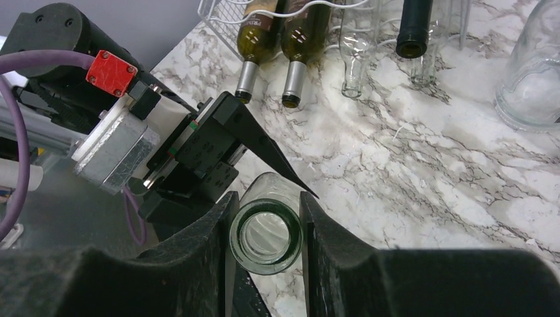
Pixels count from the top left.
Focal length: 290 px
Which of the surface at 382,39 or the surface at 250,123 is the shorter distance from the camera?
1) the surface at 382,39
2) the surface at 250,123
2
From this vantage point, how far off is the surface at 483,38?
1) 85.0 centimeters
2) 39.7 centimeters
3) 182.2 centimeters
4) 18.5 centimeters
2
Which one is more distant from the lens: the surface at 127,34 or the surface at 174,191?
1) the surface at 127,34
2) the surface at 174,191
1
